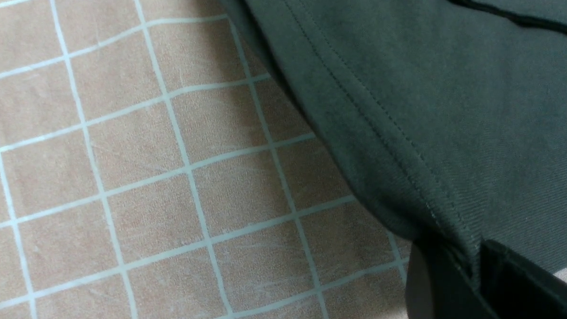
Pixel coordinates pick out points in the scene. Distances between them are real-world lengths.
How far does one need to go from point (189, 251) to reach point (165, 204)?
0.094 feet

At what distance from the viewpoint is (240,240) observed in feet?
0.762

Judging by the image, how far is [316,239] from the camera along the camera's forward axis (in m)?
0.233

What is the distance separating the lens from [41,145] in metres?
0.235

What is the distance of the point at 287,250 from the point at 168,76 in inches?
4.58

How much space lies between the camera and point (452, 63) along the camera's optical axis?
0.227m

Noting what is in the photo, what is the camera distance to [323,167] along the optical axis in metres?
0.238

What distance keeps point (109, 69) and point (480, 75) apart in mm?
200

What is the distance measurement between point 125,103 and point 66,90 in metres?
0.032

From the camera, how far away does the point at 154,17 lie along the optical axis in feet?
0.807

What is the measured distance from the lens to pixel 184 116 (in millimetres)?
240

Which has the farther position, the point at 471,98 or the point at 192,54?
the point at 192,54

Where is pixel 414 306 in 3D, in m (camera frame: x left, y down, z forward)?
(-0.034, 0.038, 0.111)

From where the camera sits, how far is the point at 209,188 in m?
0.235

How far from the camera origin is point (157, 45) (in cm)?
24.4

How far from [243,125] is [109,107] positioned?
0.073 meters

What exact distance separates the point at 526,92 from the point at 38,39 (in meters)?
0.265

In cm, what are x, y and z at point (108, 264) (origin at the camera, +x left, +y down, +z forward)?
(9.2, 5.5, 22.9)

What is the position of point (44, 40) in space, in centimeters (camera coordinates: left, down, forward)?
(13.1, -6.6, 24.2)
